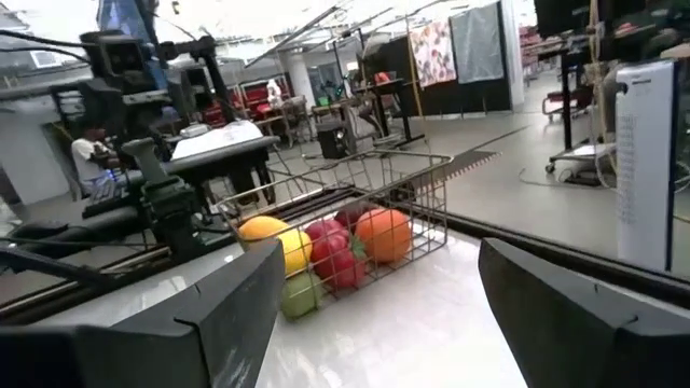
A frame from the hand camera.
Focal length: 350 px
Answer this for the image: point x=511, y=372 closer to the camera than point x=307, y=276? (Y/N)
Y.
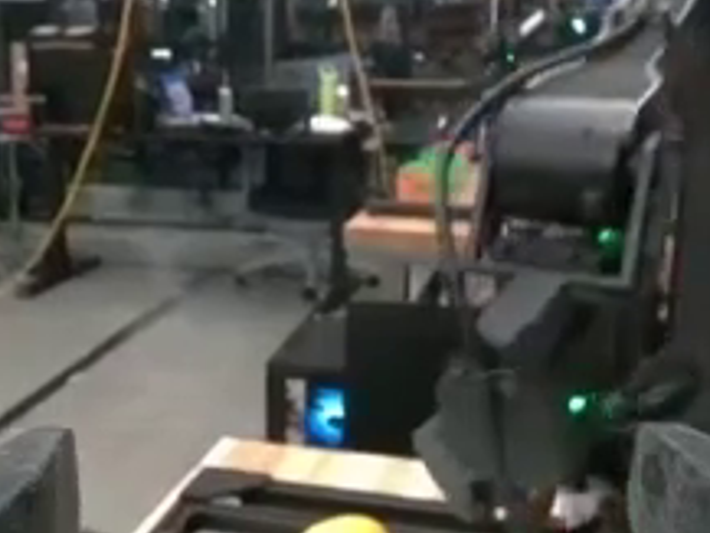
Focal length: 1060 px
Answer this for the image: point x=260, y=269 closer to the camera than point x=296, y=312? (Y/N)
N.
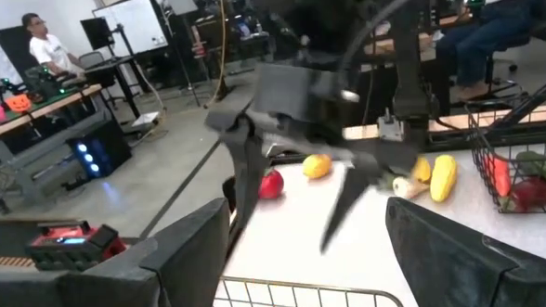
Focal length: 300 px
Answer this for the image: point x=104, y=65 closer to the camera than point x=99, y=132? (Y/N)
N.
